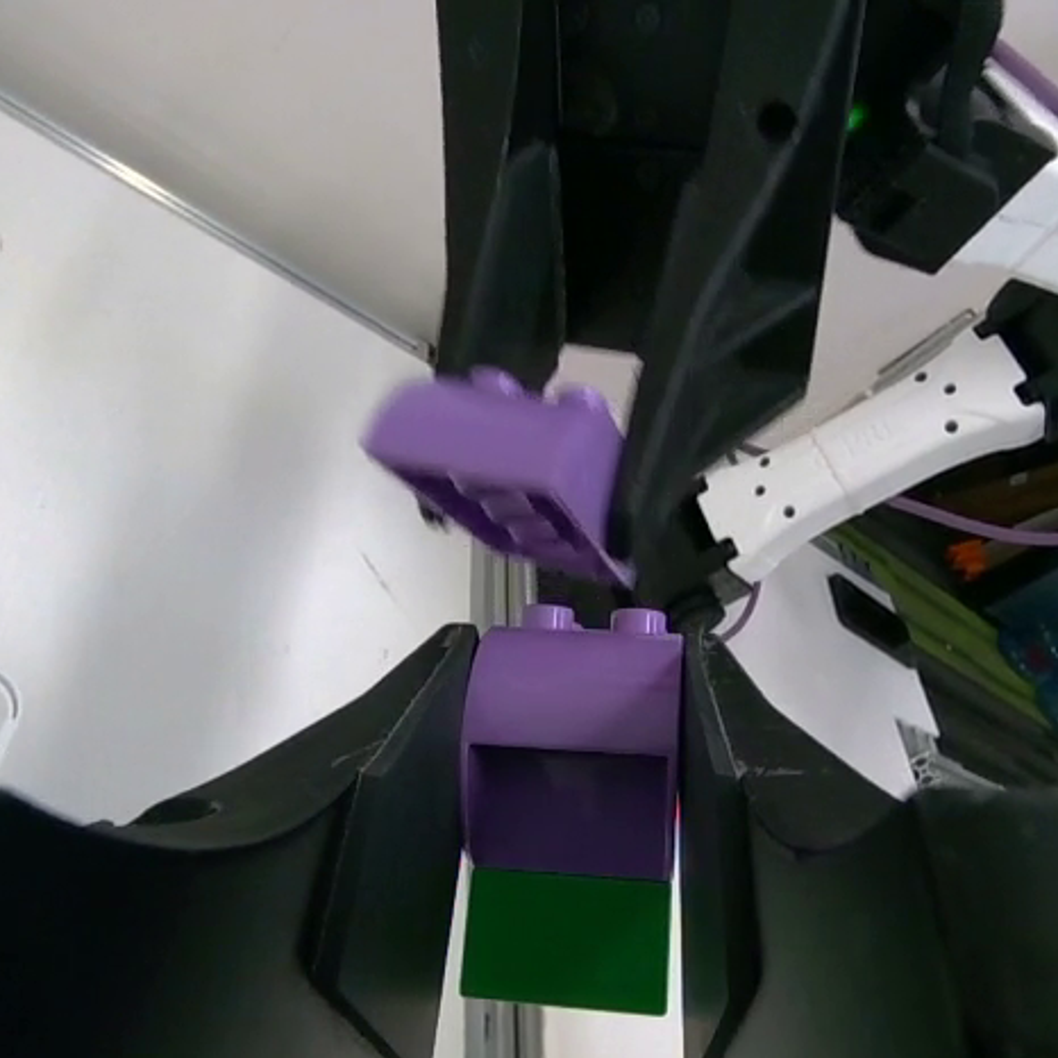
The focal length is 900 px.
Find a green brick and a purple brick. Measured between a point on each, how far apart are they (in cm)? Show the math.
Green brick: pixel (557, 941), depth: about 13.5 cm
Purple brick: pixel (571, 716), depth: about 13.1 cm
Difference in the image plane: about 3.5 cm
Depth difference = 13.5 - 13.1 = 0.4 cm
Total distance = sqrt(difference in the image plane^2 + depth difference^2) = sqrt(3.5^2 + 0.4^2) = 3.5 cm
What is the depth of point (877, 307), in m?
0.794
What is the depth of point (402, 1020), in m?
0.096
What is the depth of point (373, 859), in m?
0.083
